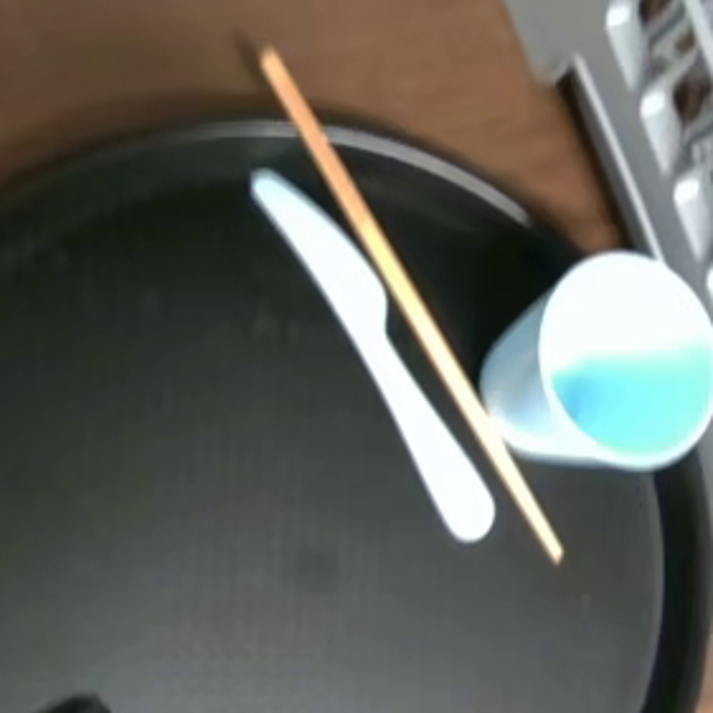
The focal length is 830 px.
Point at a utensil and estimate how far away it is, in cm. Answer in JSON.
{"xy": [336, 265], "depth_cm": 33.9}
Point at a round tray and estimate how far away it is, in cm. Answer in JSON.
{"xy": [95, 503], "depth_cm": 30.2}
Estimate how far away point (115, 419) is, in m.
0.308
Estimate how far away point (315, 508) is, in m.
0.333
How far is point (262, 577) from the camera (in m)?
0.323
